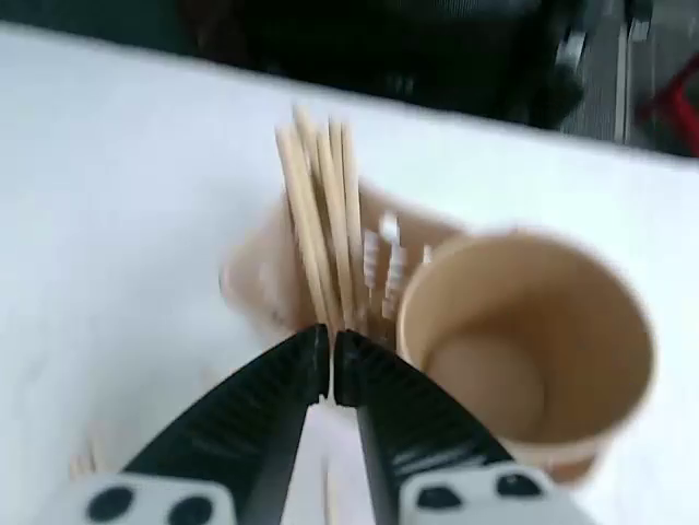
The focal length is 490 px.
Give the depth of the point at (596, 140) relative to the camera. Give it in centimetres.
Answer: roughly 127.2 centimetres
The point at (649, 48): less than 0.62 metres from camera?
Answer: no
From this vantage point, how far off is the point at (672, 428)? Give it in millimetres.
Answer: roughly 303 millimetres
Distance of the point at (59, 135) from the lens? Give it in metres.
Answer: roughly 0.397 metres
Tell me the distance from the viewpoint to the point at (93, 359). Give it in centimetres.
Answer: roughly 32.7 centimetres
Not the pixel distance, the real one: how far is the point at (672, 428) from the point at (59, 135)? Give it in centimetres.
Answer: roughly 48.1 centimetres
